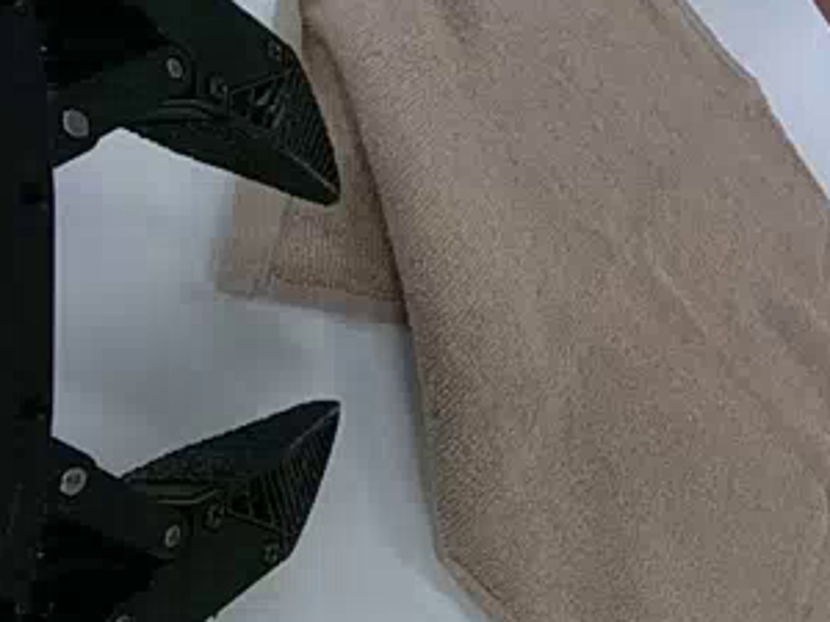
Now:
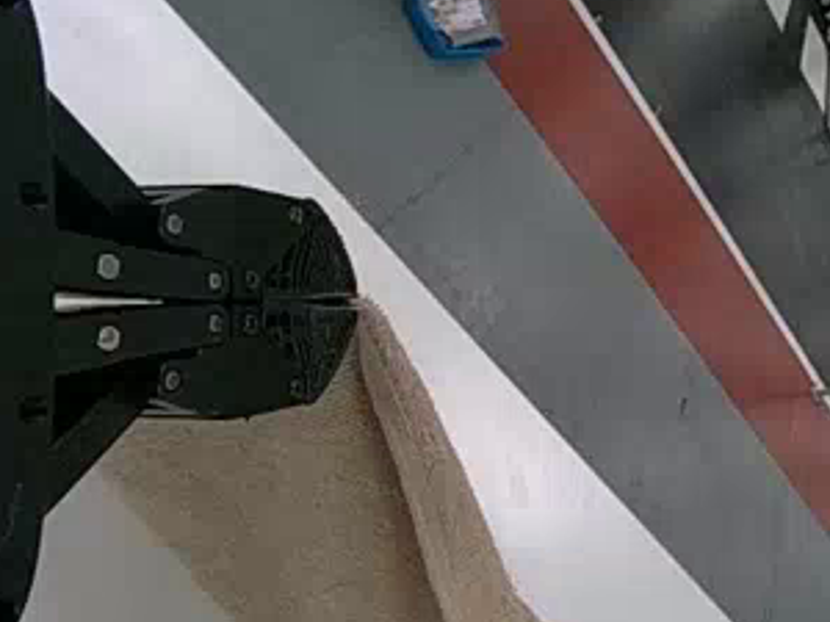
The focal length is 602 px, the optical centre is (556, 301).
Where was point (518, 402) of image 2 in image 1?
out of view
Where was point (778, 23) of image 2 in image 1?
out of view
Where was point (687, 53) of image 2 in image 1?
out of view
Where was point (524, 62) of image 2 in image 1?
out of view
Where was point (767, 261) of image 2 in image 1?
out of view
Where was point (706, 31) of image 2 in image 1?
out of view
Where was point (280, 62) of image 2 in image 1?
out of view
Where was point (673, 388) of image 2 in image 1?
out of view
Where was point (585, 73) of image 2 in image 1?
out of view
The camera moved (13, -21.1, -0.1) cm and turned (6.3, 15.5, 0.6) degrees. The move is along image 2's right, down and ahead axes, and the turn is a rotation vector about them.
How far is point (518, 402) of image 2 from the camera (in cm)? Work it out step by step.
In image 1: out of view, so can't triangulate
Estimated depth ≈ 53.0 cm
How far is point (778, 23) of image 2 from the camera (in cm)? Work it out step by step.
In image 1: out of view, so can't triangulate
Estimated depth ≈ 582.0 cm
